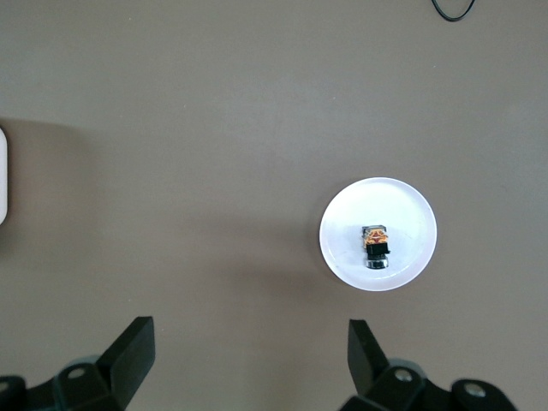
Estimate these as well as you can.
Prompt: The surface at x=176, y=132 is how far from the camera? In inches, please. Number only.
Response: 21.5

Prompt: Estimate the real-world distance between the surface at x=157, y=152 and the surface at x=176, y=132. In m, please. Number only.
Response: 0.047

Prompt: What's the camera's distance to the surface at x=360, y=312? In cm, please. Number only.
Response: 56.3

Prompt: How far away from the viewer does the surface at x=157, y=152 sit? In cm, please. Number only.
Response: 55.2

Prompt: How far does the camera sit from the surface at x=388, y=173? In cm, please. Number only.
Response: 53.5

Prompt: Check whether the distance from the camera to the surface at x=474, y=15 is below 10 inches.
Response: No

